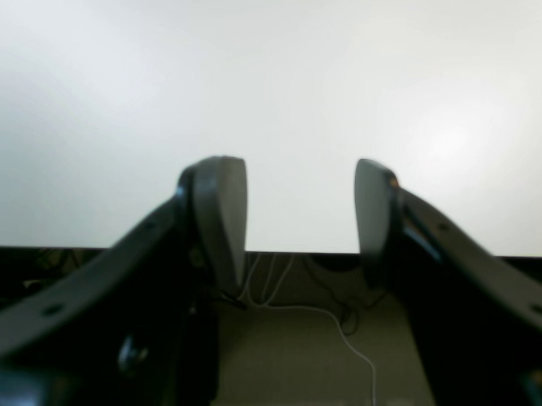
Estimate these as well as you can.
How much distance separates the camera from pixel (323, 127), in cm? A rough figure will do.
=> Approx. 22 cm
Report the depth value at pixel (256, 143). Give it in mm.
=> Approx. 217 mm
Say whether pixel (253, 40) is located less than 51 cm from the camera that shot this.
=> Yep
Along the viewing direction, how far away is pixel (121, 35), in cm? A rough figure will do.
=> Approx. 22 cm
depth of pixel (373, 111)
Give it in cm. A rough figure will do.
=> Approx. 22 cm
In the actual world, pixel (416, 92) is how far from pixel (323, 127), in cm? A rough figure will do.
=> Approx. 8 cm
